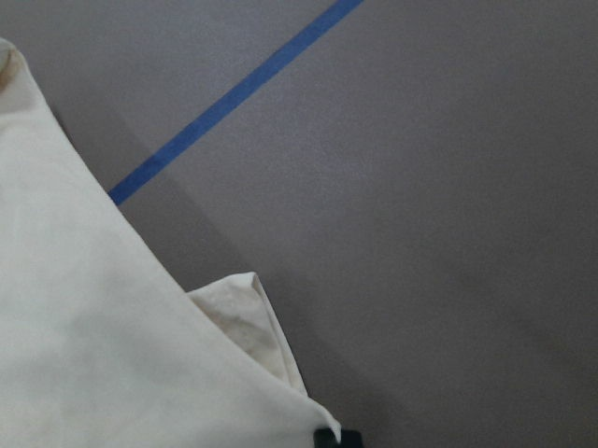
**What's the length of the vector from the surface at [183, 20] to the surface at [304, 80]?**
82 mm

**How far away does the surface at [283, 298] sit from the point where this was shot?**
180 mm

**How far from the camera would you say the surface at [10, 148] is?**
199 mm

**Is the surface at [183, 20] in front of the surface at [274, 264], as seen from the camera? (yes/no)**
No

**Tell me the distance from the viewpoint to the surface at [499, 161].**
180 mm

